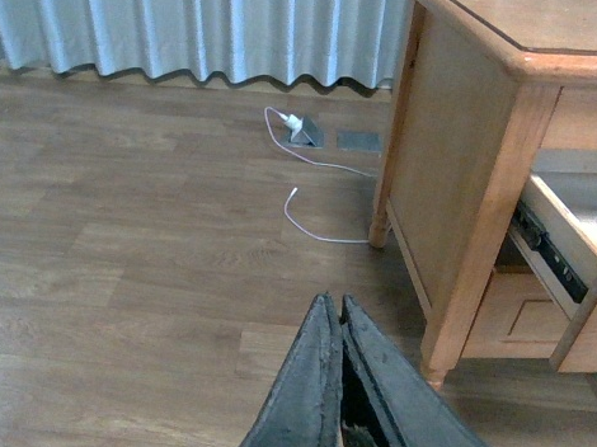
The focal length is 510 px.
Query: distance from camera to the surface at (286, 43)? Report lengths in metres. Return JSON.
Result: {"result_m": 1.63}
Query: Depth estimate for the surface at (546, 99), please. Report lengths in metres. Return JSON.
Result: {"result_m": 0.45}
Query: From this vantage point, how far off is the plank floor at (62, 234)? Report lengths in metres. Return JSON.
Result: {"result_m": 1.02}
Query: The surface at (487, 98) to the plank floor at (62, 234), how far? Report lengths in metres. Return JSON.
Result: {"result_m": 0.85}
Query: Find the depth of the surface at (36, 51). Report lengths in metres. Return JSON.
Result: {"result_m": 1.68}
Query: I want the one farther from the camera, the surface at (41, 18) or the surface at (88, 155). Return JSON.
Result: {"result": "surface at (41, 18)"}
